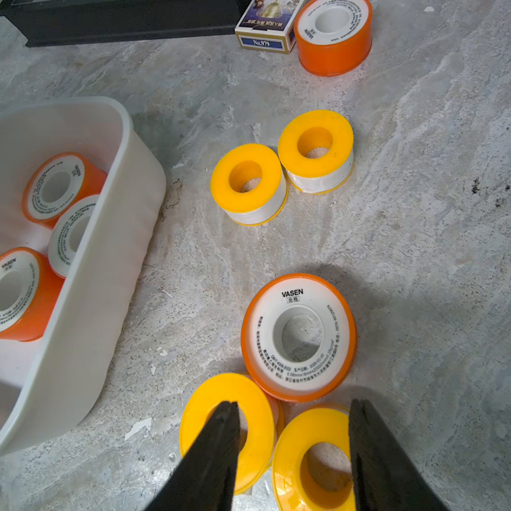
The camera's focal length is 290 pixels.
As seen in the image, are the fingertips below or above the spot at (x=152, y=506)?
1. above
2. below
1.
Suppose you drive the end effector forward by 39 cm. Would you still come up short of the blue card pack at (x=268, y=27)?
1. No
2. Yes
1.
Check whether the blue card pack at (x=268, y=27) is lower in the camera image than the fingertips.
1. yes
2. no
2.
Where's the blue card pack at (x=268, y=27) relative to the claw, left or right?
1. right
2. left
2.
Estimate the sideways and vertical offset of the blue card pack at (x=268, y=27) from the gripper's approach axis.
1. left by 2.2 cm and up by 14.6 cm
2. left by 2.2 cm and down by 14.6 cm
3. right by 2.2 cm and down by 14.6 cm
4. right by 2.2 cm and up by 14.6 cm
1.
